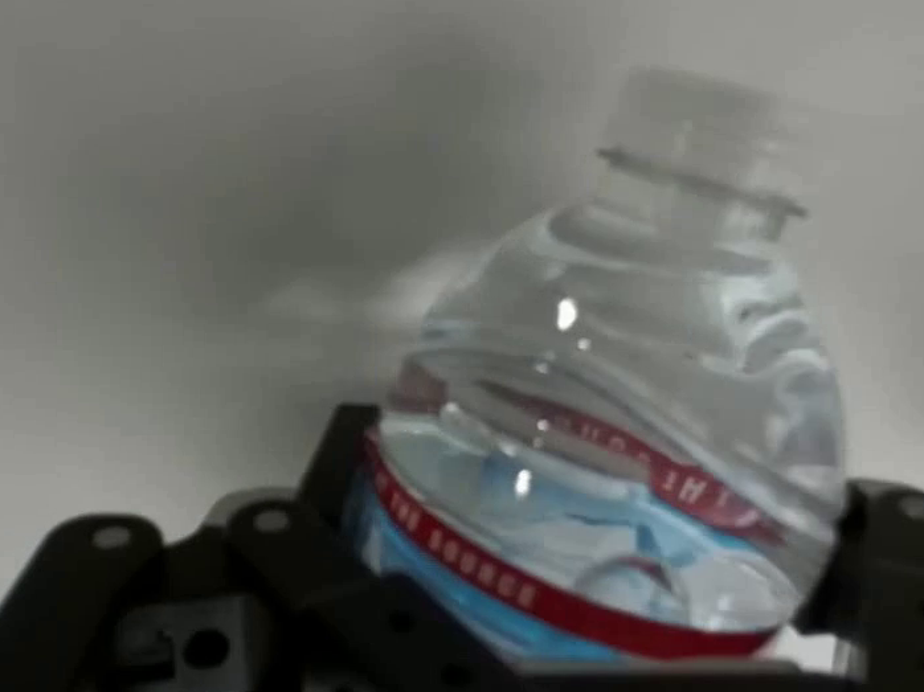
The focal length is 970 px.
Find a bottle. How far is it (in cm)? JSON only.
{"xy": [597, 491], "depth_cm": 13.3}
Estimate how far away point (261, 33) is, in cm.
16.3
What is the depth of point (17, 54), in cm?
16.4
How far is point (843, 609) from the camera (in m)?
0.13
